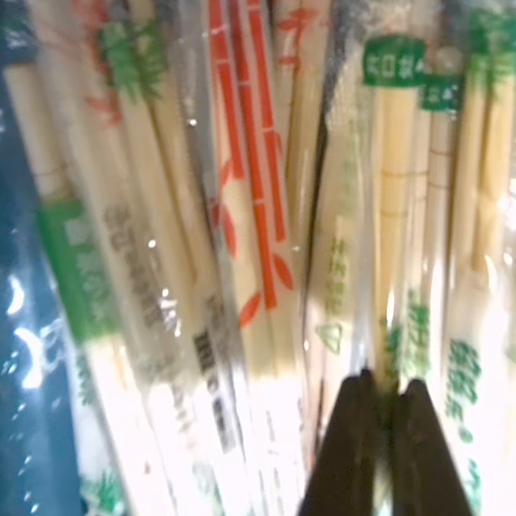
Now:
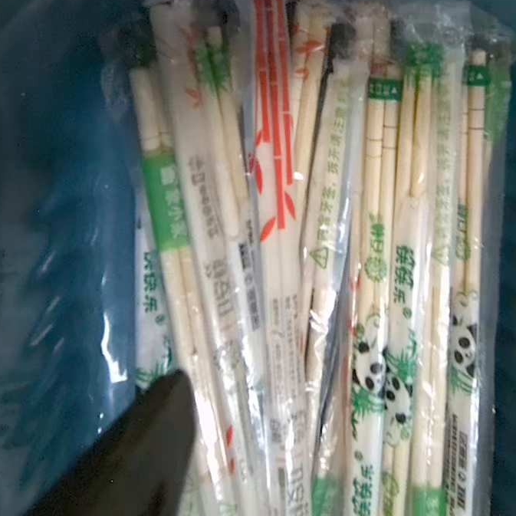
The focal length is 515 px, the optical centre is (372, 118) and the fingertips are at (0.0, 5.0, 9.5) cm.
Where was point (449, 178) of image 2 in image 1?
out of view
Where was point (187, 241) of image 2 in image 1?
[117, 328]
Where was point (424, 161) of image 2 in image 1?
[498, 212]
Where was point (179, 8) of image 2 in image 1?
out of view
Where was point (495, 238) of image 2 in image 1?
out of view
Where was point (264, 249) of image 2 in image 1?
[243, 339]
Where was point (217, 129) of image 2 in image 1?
[150, 161]
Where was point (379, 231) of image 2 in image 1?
[423, 315]
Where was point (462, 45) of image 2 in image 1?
out of view
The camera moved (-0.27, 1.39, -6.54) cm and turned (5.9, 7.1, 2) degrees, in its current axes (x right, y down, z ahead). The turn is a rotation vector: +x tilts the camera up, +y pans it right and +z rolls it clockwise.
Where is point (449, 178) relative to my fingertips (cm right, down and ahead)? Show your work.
Same point in image 1: out of view, so can't triangulate
Depth ≈ 15.8 cm
Right of the camera = (x − centre x) × depth ÷ focal length = (449 − 372) × 15.8 ÷ 515 = 2.4 cm
Down from the camera = (y − centre y) × depth ÷ focal length = (178 − 118) × 15.8 ÷ 515 = 1.8 cm
From the fingertips = (right, down, depth) − fingertips = (2.4, 1.8, 15.8) − (0.0, 5.0, 9.5) = (2.4, -3.2, 6.3) cm
Is that point where the fingertips would close? no
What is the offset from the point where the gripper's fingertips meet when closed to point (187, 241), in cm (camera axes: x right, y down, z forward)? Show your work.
Same point in image 1: (117, 328)
Lens distortion: small
Without the rotation = (117, 328) rotated by (-5.9, -7.1, -2) degrees = (25, 423)
Shift in y = 423 − 241 = 182 px
Pixels from centre = 423 − 118 = 305 px
Depth = (focal length × move down − pixels from centre × move ahead) ÷ shift = (515 × 1.39 − 305 × (-6.54)) ÷ 182 = (715.85 − (-1994.7)) ÷ 182 = 2710.55 ÷ 182 = 14.9 cm
Right of the camera ≈ -5.4 cm
Down from the camera ≈ 3.4 cm
From the fingertips = (right, down, depth) − fingertips = (-5.4, 3.4, 14.9) − (0.0, 5.0, 9.5) = (-5.4, -1.6, 5.4) cm
Is that point where the fingertips would close? no
